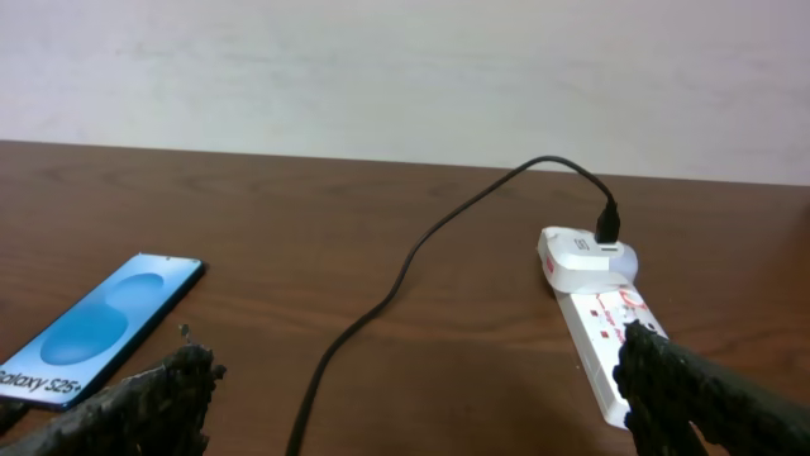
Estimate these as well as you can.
What's the approach-axis offset to the phone from the fingertips? Roughly is fine. Reply in plain English. The forward offset of the phone from the gripper's fingertips along the approach axis is 14 cm.
Is the phone to the gripper's left or to its right? Reply in plain English. From the hand's current position, the phone is to the left.
